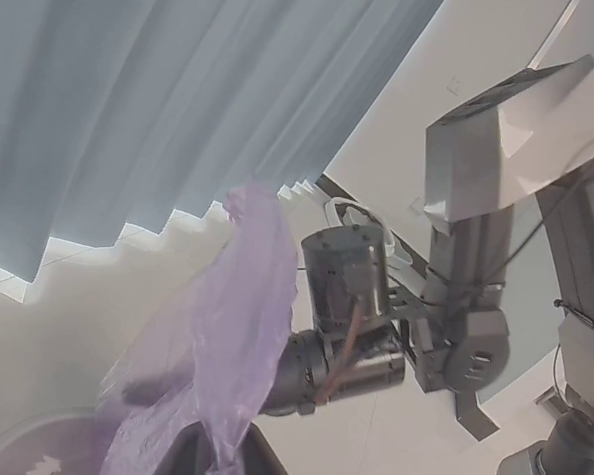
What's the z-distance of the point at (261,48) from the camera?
26.8 inches.

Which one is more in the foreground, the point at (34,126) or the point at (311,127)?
The point at (34,126).

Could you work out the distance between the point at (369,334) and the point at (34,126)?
18.9 inches.

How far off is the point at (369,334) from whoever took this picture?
9.5 inches.

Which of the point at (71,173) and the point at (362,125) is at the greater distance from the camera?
The point at (362,125).

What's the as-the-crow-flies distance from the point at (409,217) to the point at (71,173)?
76.5 inches.

